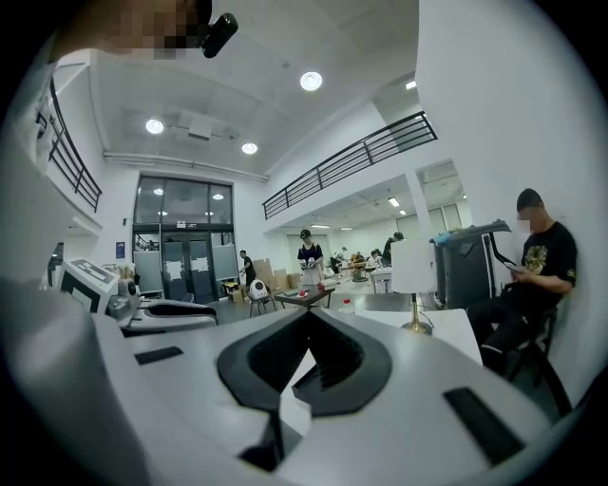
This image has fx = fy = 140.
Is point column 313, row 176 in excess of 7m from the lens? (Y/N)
N.

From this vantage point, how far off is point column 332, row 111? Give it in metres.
3.22m.

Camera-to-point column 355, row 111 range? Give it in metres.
3.08m.

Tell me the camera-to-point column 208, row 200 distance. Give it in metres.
4.65m.

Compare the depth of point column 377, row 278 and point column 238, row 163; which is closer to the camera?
Point column 377, row 278.

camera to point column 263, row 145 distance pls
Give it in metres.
4.91m.

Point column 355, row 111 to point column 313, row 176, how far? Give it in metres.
2.26m.

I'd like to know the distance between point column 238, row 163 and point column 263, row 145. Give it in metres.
1.21m.

